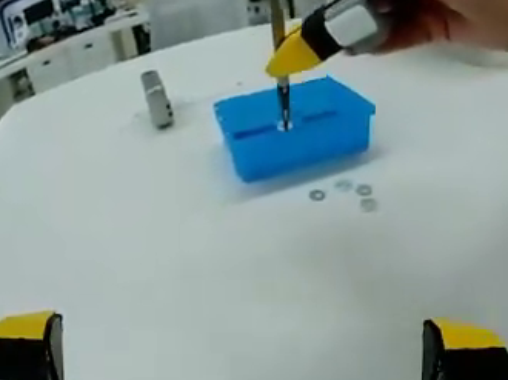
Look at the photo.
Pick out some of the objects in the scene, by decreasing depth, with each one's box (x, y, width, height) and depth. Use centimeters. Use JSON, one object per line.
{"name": "silver metal cylinder", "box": [140, 71, 34, 58], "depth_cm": 48.0}
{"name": "blue plastic box", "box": [214, 77, 162, 105], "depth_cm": 34.3}

